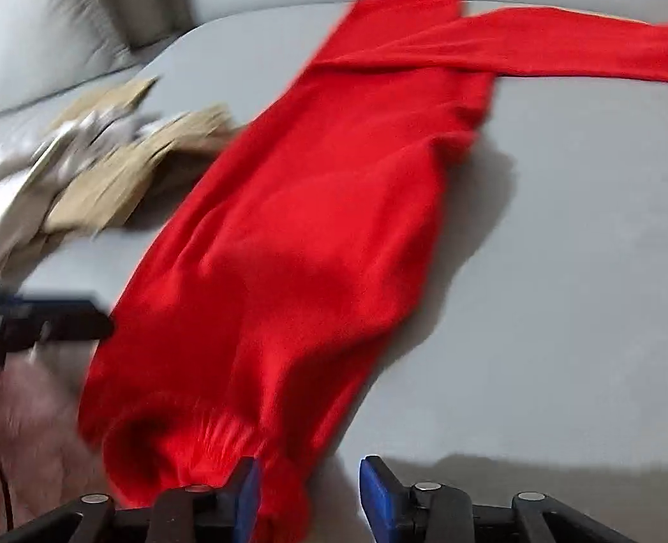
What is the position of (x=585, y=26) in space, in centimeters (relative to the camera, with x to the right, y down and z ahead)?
(24.9, -25.5, 38.0)

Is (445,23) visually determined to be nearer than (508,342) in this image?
No

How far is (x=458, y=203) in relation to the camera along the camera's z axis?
0.294m

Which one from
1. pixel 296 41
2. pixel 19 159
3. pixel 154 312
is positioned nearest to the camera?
pixel 154 312

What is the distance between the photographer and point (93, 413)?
21.9cm

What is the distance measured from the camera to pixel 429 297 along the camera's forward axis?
0.838 ft

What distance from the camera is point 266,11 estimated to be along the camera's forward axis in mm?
668

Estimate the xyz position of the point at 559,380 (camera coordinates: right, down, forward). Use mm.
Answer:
(110, 49, 207)

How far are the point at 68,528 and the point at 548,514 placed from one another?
97 mm

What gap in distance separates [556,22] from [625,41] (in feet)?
0.241

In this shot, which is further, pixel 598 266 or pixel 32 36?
pixel 32 36

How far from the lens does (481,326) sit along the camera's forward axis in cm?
23.7

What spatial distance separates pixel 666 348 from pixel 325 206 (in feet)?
0.686

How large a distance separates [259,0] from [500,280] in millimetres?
674

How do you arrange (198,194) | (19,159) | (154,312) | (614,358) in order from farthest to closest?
(19,159) > (198,194) > (154,312) > (614,358)

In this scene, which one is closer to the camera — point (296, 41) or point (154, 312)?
point (154, 312)

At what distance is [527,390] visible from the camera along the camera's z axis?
0.208 meters

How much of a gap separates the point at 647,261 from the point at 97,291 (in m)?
0.365

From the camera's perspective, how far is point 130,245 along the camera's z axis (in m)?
0.339

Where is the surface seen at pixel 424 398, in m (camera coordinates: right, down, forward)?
(0.044, 0.060, 0.220)

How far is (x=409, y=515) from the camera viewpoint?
9.0 centimetres

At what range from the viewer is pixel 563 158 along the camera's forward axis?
0.978 ft

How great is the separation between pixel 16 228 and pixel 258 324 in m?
0.270
